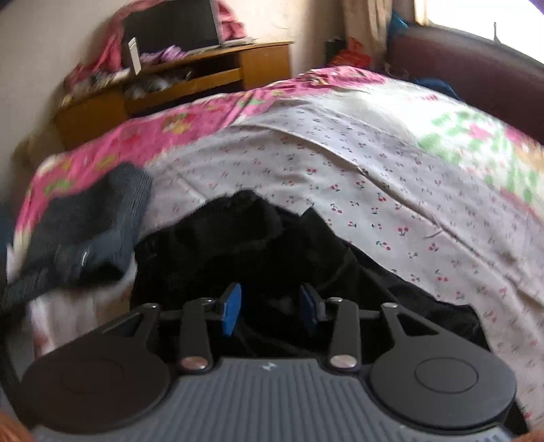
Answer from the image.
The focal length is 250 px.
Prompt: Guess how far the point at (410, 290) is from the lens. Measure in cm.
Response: 20.2 cm.

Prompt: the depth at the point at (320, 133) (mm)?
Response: 432 mm.

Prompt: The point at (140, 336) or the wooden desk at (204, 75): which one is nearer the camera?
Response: The point at (140, 336).

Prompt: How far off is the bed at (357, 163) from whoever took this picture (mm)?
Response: 369 mm.

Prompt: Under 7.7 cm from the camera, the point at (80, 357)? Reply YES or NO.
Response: YES.

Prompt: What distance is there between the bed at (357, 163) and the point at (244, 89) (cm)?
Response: 109.9 cm.

